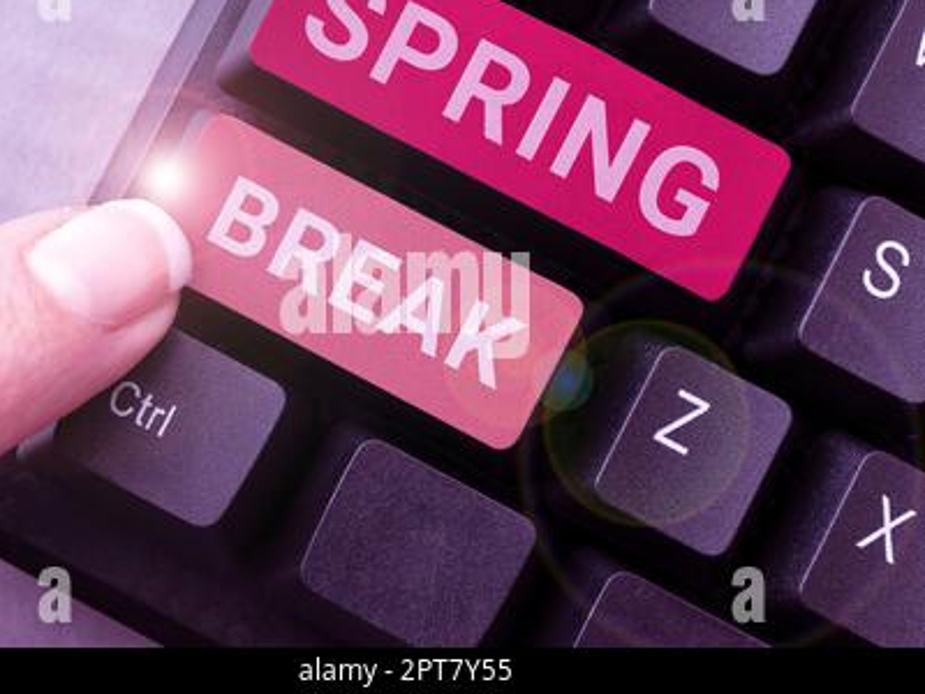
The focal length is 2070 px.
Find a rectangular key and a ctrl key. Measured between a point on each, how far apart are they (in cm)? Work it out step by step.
Rectangular key: pixel (368, 281), depth: about 18.4 cm
Ctrl key: pixel (174, 431), depth: about 18.3 cm
Difference in the image plane: about 2.2 cm
Depth difference = 18.4 - 18.3 = 0.1 cm
Straight-line distance = sqrt(difference in the image plane^2 + depth difference^2) = sqrt(2.2^2 + 0.1^2) = 2.2 cm
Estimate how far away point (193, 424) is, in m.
0.183
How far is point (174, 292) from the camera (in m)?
0.185
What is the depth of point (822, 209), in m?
0.196
